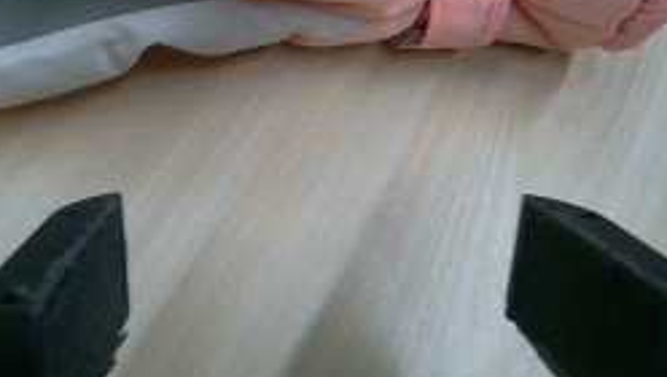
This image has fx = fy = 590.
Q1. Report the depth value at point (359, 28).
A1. 141 mm.

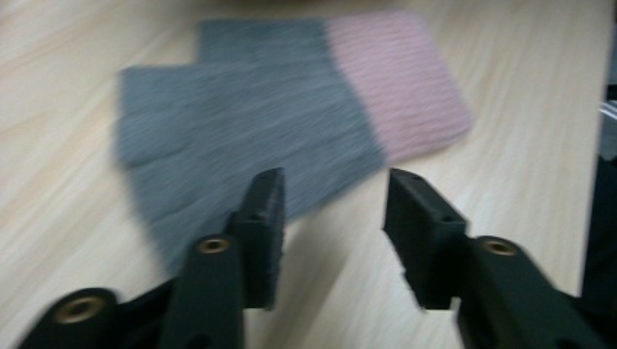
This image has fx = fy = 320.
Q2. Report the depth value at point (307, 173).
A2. 141 mm.

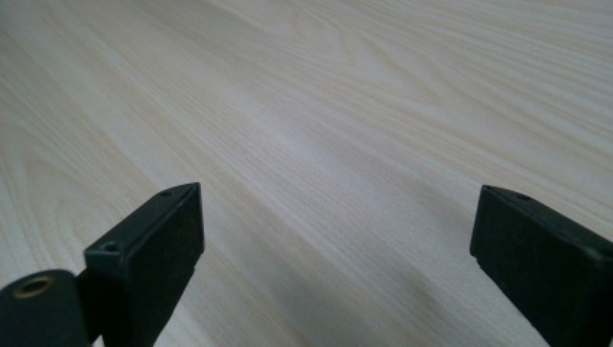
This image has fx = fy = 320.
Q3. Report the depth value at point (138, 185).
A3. 156 mm.

